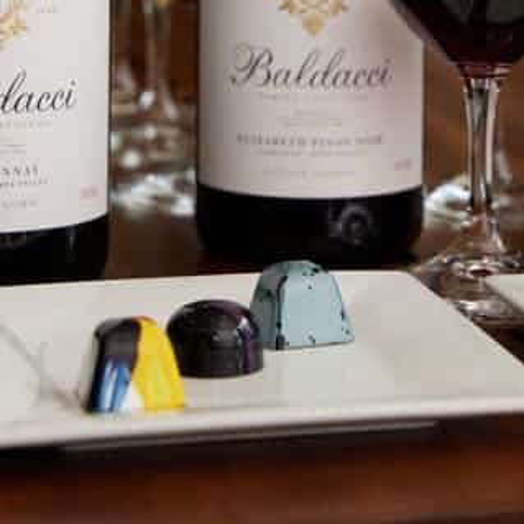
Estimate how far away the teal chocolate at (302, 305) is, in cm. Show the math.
Opposite edges: (250, 306), (345, 306)
Physical size ≈ 2.7 cm
Size in the image = 345 − 250 = 95 px
Focal length ≈ 2620 px
Depth = focal length × physical size / size in the image = 2620 × 2.7 / 95 = 74.5 cm
